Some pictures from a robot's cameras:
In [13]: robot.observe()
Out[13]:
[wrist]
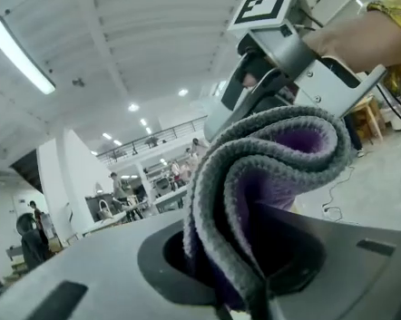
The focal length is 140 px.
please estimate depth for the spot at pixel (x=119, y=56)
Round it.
1.6 m

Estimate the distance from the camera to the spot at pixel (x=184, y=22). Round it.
1.4 m

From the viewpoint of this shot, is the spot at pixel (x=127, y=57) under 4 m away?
yes

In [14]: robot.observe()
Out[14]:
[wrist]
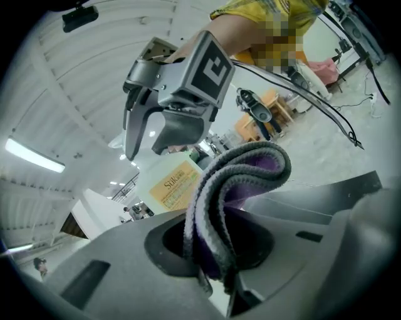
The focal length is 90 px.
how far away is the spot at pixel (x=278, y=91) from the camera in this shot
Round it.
2.1 m

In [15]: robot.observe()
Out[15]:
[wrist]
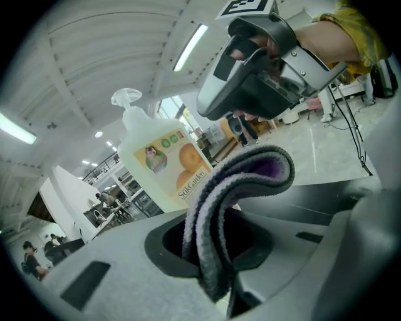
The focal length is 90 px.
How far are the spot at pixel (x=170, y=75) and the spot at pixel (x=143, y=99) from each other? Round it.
1.1 m

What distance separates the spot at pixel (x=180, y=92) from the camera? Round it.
3.0 m

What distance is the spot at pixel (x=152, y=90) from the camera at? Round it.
2.2 m

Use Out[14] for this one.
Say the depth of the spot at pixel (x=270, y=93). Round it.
2.1 m

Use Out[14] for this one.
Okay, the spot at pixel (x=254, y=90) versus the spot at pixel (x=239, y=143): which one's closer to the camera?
the spot at pixel (x=254, y=90)

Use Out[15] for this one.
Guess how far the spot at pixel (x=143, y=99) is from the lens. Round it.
2.2 m

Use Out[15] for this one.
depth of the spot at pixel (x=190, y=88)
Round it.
3.2 m

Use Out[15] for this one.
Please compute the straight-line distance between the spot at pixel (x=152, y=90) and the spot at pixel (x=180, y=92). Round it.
1.1 m

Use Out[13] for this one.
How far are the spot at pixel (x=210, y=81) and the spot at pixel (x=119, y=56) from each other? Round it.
2.0 m

